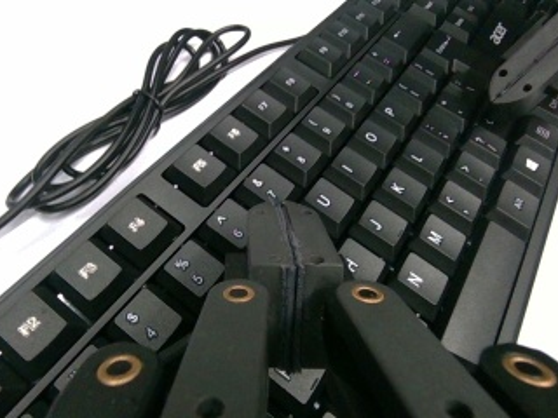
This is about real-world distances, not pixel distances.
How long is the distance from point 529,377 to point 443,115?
13.4cm

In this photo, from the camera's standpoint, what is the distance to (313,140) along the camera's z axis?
145 mm

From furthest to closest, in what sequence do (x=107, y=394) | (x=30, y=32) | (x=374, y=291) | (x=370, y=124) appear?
(x=30, y=32) → (x=370, y=124) → (x=374, y=291) → (x=107, y=394)

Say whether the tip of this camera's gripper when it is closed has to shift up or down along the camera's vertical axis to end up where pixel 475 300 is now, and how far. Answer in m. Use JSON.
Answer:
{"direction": "down", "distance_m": 0.022}

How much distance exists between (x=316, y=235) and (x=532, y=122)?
0.144 m

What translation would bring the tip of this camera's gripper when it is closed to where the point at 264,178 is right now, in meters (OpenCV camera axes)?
(-0.005, -0.018, 0.015)

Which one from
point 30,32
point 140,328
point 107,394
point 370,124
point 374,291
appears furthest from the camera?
point 30,32

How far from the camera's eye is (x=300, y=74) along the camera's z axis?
16.5 centimetres

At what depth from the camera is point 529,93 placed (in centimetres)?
15.8

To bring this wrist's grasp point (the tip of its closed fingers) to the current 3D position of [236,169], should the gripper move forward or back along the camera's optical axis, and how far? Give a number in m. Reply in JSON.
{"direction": "forward", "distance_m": 0.019}

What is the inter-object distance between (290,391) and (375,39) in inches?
6.70

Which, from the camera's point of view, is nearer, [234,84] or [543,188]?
[543,188]

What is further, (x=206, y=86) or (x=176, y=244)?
(x=206, y=86)

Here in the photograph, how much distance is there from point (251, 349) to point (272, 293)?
2.3cm

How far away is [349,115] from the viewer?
15.5 centimetres

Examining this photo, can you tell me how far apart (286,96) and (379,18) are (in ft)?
0.265

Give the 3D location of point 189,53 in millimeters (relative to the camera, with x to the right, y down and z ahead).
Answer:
(-44, -76, 179)

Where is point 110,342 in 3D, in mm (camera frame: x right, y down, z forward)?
(-45, 36, 98)

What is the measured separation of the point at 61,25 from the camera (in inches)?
7.15

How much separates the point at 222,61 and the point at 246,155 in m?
0.060

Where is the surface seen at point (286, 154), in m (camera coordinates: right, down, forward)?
(0.003, -0.020, 0.137)

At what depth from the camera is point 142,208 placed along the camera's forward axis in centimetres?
11.3

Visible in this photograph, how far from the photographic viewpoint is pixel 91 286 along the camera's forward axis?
3.88 inches

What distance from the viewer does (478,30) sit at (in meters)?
0.215

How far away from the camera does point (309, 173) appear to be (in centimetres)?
13.6

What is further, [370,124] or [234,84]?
[234,84]

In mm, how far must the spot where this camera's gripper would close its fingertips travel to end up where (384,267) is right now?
37
